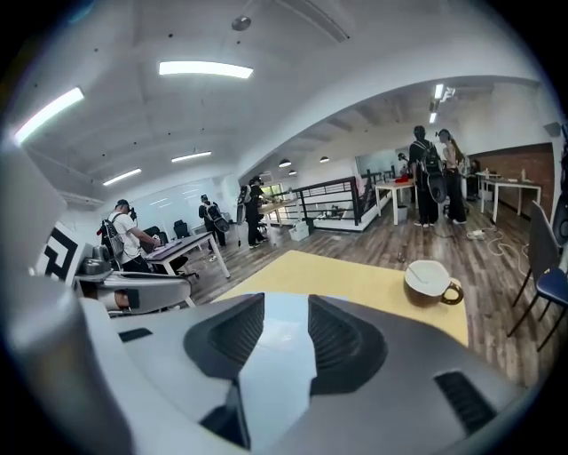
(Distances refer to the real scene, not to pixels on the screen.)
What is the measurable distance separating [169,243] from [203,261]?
4.400ft

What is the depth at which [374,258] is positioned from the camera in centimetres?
153.5

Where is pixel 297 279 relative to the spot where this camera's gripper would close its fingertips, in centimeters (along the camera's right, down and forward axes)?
(4.8, 11.5, 32.1)

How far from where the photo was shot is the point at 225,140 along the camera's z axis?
439.0 centimetres

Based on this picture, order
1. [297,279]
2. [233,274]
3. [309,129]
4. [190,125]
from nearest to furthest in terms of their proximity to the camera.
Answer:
[297,279] < [233,274] < [309,129] < [190,125]

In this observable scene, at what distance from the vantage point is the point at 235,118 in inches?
135.15

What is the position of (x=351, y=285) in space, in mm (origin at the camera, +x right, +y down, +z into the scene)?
(184, 159, 338)

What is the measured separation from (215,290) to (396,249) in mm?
2652

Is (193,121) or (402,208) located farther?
(193,121)

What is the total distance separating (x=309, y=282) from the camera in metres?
0.41

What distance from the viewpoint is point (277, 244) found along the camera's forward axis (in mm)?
2832

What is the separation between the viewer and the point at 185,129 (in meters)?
2.97

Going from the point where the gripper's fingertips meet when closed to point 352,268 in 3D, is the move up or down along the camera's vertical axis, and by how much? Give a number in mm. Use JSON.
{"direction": "down", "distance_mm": 76}

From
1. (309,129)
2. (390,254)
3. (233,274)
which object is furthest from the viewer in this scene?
(309,129)

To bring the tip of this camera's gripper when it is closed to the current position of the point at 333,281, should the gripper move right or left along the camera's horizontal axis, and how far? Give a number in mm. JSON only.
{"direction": "right", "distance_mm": 152}

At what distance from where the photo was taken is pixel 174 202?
13.449 ft

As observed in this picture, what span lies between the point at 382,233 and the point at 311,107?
2.74m

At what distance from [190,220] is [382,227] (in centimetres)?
597.4

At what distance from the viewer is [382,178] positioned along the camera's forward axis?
3.81 m

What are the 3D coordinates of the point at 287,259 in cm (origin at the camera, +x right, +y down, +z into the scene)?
(1.1, 13.2, 56.3)

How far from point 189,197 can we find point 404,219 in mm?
6586

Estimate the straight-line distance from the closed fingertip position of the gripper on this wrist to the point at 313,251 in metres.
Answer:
2.15

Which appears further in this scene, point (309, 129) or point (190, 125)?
point (190, 125)

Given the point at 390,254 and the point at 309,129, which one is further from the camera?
the point at 309,129

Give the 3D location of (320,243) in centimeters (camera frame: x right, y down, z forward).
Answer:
(63.8, 26.9, 236.1)

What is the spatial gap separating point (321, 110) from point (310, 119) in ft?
1.01

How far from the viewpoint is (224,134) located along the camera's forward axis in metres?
3.97
